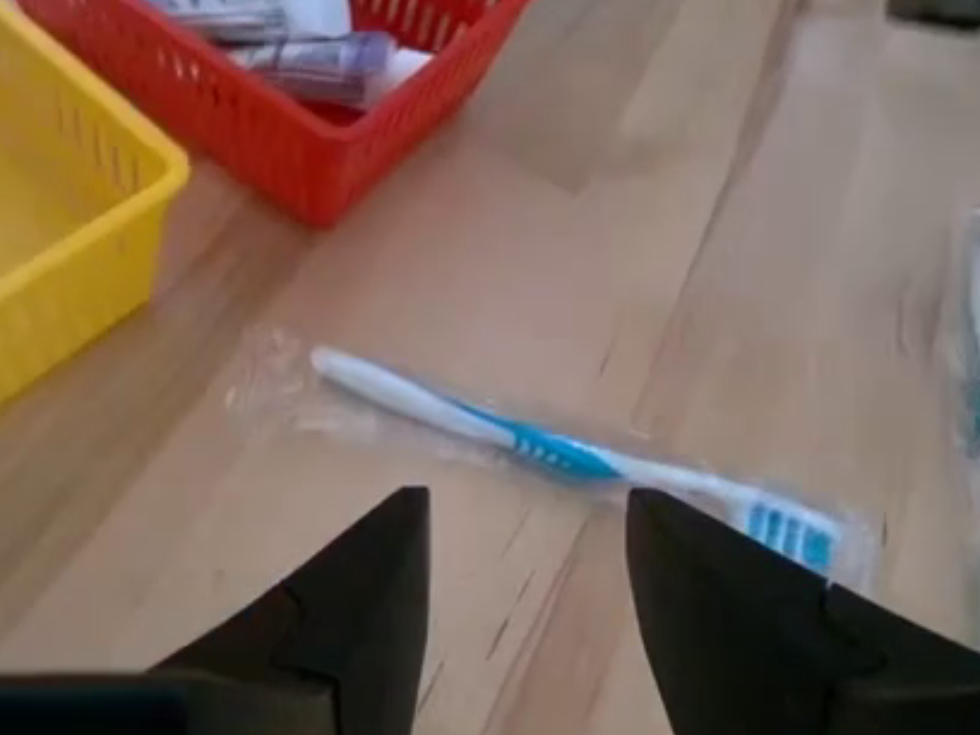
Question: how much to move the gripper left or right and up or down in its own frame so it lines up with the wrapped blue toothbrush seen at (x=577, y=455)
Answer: 2.1 cm right, 3.4 cm down

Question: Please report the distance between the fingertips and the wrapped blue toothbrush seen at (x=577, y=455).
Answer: 10.8 cm

